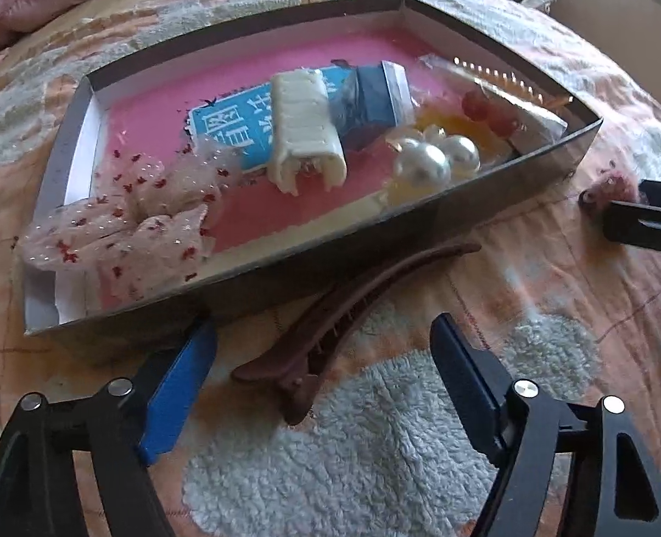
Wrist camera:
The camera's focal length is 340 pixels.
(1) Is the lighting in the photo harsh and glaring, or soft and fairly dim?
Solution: Soft and fairly dim
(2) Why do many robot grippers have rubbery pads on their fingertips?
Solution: The pads add friction so that objects are less likely to slip.
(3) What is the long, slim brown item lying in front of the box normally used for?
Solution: Holding hair in place
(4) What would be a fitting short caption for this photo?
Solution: Open box of hair accessories on a bed cover
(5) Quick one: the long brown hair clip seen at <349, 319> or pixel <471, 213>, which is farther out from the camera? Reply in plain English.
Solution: Pixel <471, 213> sits farther back.
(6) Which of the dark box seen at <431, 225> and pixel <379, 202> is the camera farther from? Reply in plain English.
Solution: The more distant is pixel <379, 202>.
